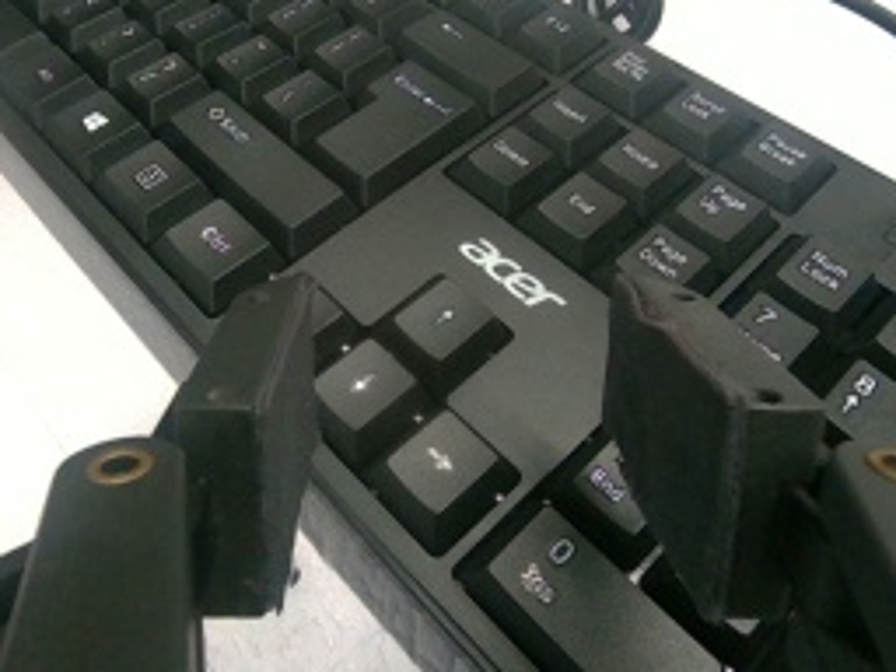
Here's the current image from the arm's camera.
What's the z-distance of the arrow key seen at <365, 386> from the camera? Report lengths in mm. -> I'd say 128 mm.
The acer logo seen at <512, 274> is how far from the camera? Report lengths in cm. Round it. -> Somewhere near 14 cm.
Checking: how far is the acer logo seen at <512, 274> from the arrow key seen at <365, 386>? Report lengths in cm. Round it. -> Looks like 4 cm.
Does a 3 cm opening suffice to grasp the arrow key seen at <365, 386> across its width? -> yep
